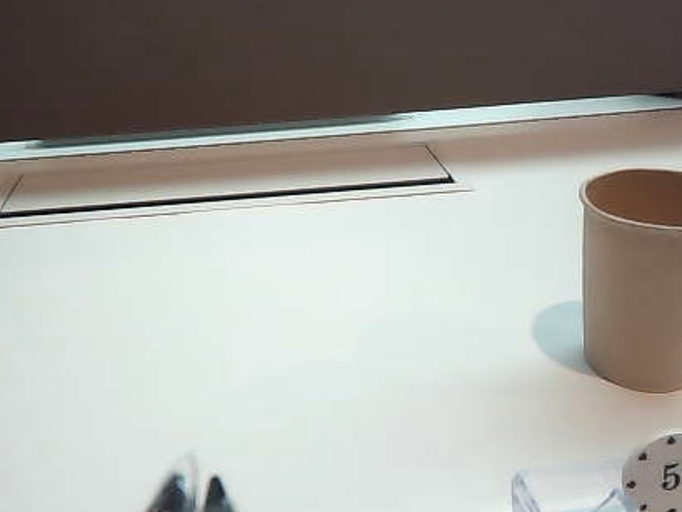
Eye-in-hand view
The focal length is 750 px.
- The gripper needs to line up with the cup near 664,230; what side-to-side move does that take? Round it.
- 18cm to the right, more or less.
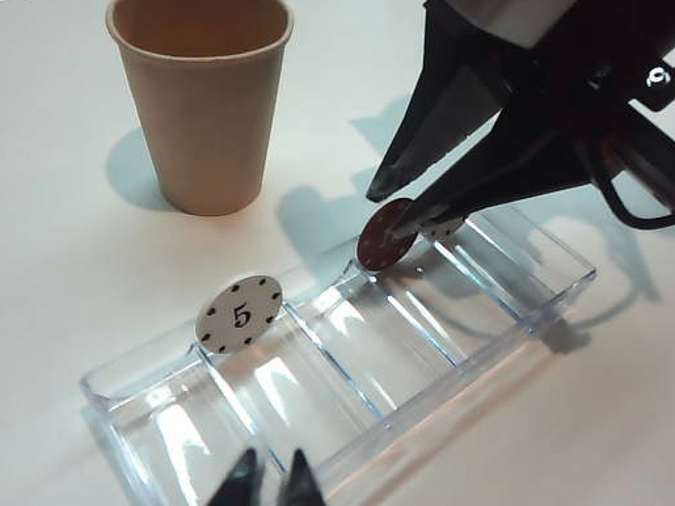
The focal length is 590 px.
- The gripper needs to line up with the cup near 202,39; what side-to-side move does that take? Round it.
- 5cm to the left, more or less.
